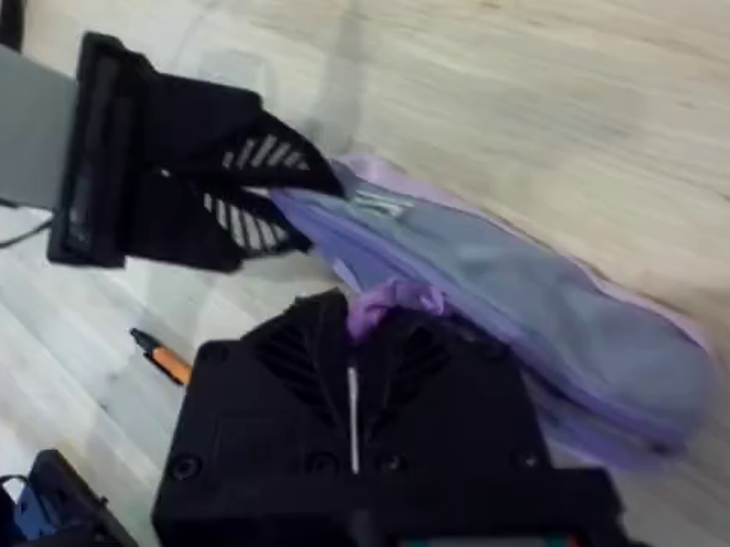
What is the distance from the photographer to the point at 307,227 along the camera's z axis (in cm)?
26.9

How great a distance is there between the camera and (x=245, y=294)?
38.4 centimetres

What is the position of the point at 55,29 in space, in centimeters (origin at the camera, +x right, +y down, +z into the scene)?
(-29.7, -23.5, 52.3)

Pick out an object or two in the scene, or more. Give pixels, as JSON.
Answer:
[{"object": "bag", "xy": [525, 310]}]

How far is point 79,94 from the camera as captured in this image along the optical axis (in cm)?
23.3

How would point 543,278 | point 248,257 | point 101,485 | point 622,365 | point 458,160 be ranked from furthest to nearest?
point 101,485 > point 458,160 > point 248,257 > point 543,278 > point 622,365

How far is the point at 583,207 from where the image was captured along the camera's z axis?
0.29m

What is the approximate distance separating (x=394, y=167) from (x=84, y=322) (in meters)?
0.30

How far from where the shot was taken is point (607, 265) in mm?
280

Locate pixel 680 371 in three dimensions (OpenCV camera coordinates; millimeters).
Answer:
(120, 37, 216)

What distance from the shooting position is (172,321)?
41.3 cm

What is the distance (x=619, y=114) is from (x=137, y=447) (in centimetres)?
39.1

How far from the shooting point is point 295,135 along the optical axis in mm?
268

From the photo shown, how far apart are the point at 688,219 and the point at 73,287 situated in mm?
452

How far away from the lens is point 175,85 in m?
0.25

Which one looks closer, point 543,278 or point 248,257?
point 543,278

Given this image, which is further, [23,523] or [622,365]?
[23,523]

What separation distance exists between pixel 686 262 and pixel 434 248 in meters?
0.12
